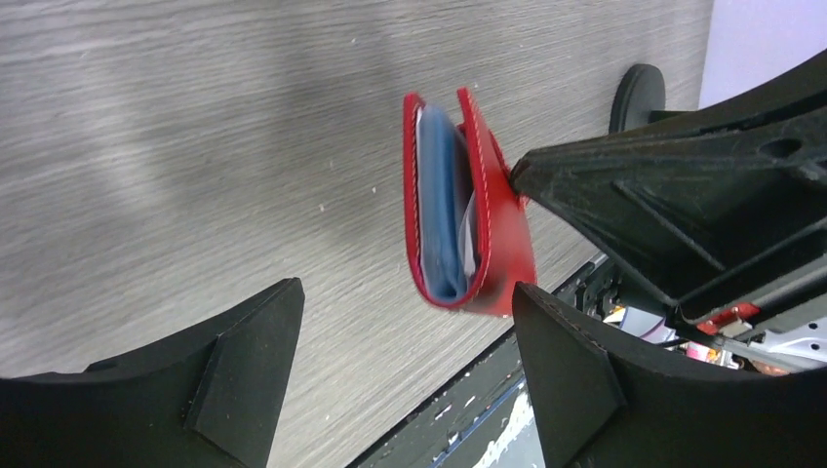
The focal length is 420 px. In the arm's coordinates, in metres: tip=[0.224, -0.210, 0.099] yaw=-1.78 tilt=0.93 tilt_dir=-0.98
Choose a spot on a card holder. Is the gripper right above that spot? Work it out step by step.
Card holder: at (466, 224)
Where the gripper would land: (404, 287)
Offset right in the image ≈ 0.007 m
Offset up in the image ≈ 0.026 m
Image right, in the arm's axes = (cos(yaw), sin(yaw)) = (cos(-1.78), sin(-1.78)) = (-0.208, -0.978)
Image up, in the arm's axes = (-sin(yaw), cos(yaw)) = (0.978, -0.208)
Move = offset right · image right + offset up · image up = 0.007 · (-0.208, -0.978) + 0.026 · (0.978, -0.208) = (0.024, -0.012) m
Target = tip + move = (0.224, -0.210) + (0.024, -0.012) = (0.248, -0.222) m
Length of the move = √(0.024² + (-0.012)²) = 0.027 m
Lined up (within 0.02 m)? 0.027 ≥ 0.02, so no
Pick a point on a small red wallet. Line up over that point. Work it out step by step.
Small red wallet: at (506, 267)
Where the gripper would land: (404, 287)
Offset right in the image ≈ 0.018 m
Offset up in the image ≈ 0.010 m
Image right, in the arm's axes = (cos(yaw), sin(yaw)) = (cos(-1.78), sin(-1.78)) = (-0.208, -0.978)
Image up, in the arm's axes = (-sin(yaw), cos(yaw)) = (0.978, -0.208)
Move = offset right · image right + offset up · image up = 0.018 · (-0.208, -0.978) + 0.010 · (0.978, -0.208) = (0.006, -0.020) m
Target = tip + move = (0.224, -0.210) + (0.006, -0.020) = (0.230, -0.230) m
Length of the move = √(0.006² + (-0.020)²) = 0.021 m
Already lined up (within 0.02 m)? 0.021 ≥ 0.02, so no
